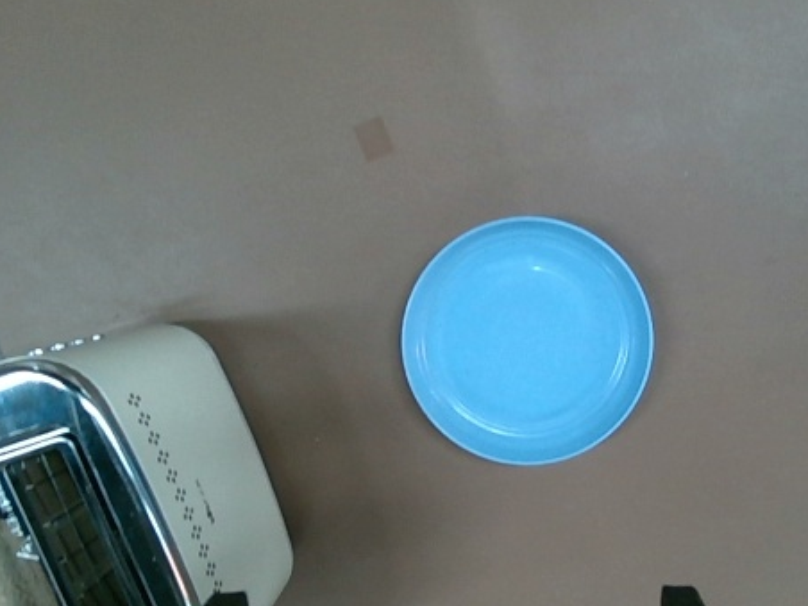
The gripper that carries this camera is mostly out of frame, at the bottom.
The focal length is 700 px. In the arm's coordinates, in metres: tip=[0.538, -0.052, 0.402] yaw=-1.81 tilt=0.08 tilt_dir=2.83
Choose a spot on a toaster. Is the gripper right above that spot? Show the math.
Toaster: at (197, 440)
Going straight down, the gripper lands at: (494, 337)
Error right in the picture ≈ -0.203 m
Error up in the picture ≈ -0.053 m
Picture right, in the arm's axes = (cos(yaw), sin(yaw)) = (cos(-1.81), sin(-1.81)) = (-0.237, -0.972)
Picture up, in the arm's axes = (-sin(yaw), cos(yaw)) = (0.972, -0.237)
Move = error right * picture right + error up * picture up = -0.203 * (-0.237, -0.972) + (-0.053) * (0.972, -0.237) = (-0.003, 0.210) m
New position = tip + move = (0.538, -0.052) + (-0.003, 0.210) = (0.535, 0.158) m
Length of the move = sqrt((-0.003)^2 + 0.210^2) = 0.210 m
Lined up (within 0.02 m)? 0.210 >= 0.02, so no
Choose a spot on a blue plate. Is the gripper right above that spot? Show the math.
Blue plate: at (528, 338)
Going straight down, the gripper lands at: (494, 337)
Error right in the picture ≈ 0.027 m
Error up in the picture ≈ -0.002 m
Picture right, in the arm's axes = (cos(yaw), sin(yaw)) = (cos(-1.81), sin(-1.81)) = (-0.237, -0.972)
Picture up, in the arm's axes = (-sin(yaw), cos(yaw)) = (0.972, -0.237)
Move = error right * picture right + error up * picture up = 0.027 * (-0.237, -0.972) + (-0.002) * (0.972, -0.237) = (-0.008, -0.026) m
New position = tip + move = (0.538, -0.052) + (-0.008, -0.026) = (0.530, -0.078) m
Length of the move = sqrt((-0.008)^2 + (-0.026)^2) = 0.027 m
Lined up (within 0.02 m)? 0.027 >= 0.02, so no
